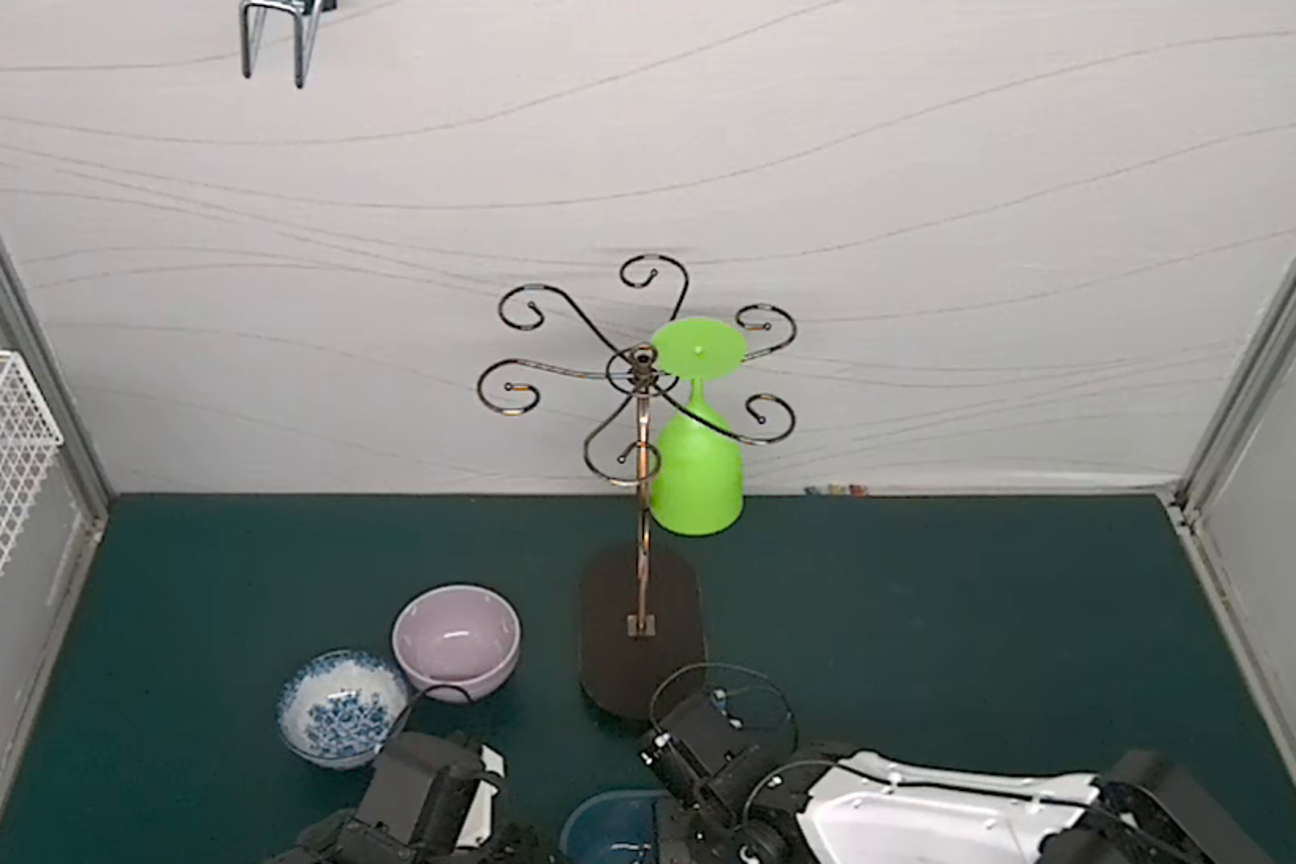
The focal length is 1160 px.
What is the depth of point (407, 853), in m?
0.67
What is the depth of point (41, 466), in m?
0.80
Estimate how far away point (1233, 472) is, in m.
1.22
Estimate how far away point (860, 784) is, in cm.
66.0
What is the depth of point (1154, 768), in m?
0.55
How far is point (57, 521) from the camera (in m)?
1.21
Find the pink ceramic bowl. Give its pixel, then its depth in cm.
(453, 641), 107.0 cm
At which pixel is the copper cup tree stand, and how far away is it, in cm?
(646, 602), 107.8 cm
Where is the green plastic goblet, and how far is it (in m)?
(697, 462), 0.947 m
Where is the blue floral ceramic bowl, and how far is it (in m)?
(345, 708), 1.053 m
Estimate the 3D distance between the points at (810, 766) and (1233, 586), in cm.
75.8
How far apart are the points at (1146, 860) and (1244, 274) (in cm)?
73.1
